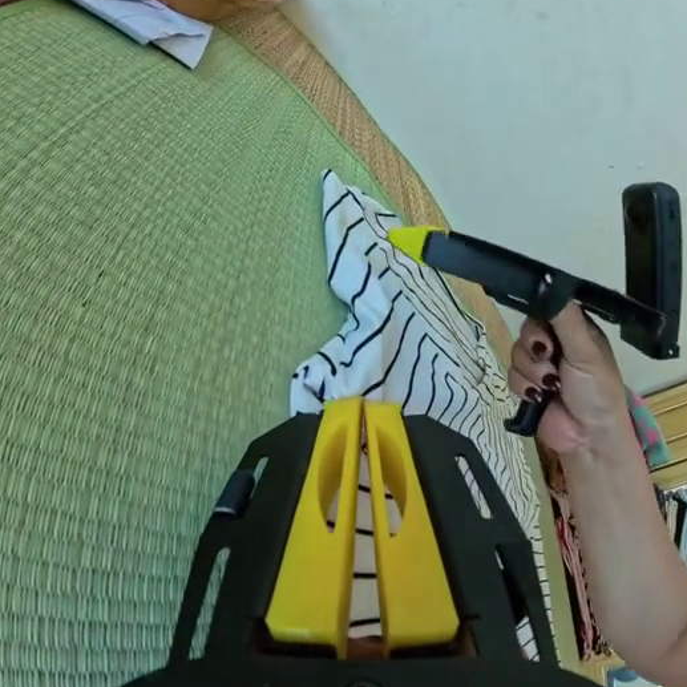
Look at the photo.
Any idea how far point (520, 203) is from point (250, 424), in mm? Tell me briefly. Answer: About 1158 mm apart.
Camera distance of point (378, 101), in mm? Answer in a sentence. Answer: That's 847 mm.
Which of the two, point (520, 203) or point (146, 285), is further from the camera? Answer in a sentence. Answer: Point (520, 203) sits farther back.
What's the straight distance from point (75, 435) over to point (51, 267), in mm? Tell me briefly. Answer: roughly 82 mm
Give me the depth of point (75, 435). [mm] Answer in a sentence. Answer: That's 130 mm.
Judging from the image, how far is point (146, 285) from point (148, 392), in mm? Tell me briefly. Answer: Roughly 64 mm.
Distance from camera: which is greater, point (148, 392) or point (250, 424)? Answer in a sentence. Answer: Point (250, 424) is further away.
